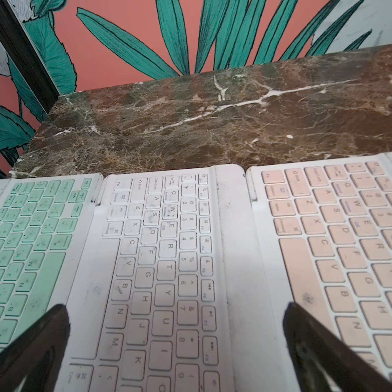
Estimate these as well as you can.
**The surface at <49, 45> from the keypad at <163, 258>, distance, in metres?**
~0.400 metres.

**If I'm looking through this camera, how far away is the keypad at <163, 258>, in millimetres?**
~176 millimetres.

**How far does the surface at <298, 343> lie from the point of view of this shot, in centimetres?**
~9.1 centimetres.

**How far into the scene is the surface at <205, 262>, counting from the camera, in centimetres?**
~17.1 centimetres.

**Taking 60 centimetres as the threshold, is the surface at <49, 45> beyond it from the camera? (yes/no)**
No.

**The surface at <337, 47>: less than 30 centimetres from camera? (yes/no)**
No.

